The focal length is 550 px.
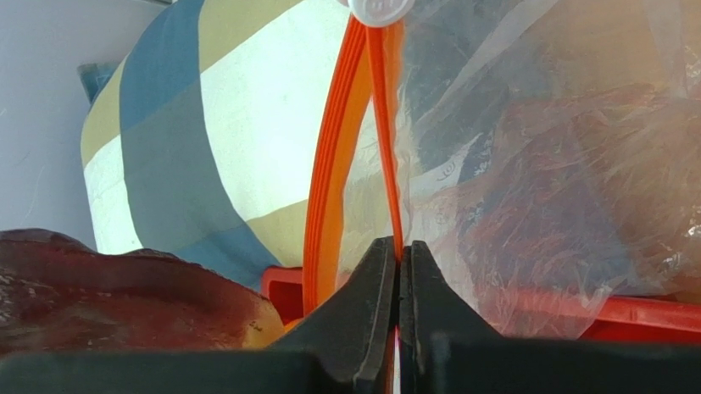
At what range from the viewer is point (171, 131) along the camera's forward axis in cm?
52.6

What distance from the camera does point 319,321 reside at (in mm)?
90

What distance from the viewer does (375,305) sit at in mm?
97

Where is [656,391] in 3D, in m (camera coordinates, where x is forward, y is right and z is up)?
(0.031, 0.018, -0.012)

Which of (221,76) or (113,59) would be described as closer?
(221,76)

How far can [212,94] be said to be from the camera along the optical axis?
477mm

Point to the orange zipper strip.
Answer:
(352, 128)

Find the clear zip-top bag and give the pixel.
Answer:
[613,116]

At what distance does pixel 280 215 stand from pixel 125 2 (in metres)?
0.59

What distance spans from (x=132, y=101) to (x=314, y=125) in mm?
278

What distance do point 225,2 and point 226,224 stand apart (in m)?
0.19

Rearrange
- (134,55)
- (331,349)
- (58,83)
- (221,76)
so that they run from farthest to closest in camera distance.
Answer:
(58,83)
(134,55)
(221,76)
(331,349)

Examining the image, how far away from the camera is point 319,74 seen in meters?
0.39

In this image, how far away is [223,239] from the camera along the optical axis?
523 mm

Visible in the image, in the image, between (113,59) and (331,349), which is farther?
(113,59)

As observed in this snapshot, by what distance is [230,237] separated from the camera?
51.7 cm

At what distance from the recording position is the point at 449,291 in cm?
10.3

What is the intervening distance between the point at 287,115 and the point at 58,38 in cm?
55.7

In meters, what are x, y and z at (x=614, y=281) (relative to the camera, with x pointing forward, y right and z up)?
(0.321, 0.162, -0.052)
